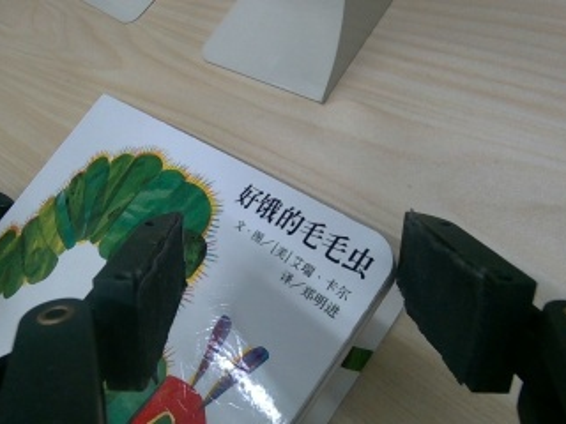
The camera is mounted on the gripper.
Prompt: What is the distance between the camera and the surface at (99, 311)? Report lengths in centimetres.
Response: 6.5

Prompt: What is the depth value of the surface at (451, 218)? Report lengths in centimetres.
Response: 14.9

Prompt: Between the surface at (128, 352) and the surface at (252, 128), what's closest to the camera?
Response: surface at (128, 352)

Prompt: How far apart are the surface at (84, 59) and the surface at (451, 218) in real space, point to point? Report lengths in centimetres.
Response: 23.8

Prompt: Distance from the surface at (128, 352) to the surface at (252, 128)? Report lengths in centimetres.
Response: 13.8

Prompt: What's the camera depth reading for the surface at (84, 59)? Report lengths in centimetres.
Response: 24.2

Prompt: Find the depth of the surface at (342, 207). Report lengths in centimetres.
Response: 16.2

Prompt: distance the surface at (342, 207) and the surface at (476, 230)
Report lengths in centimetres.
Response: 5.0

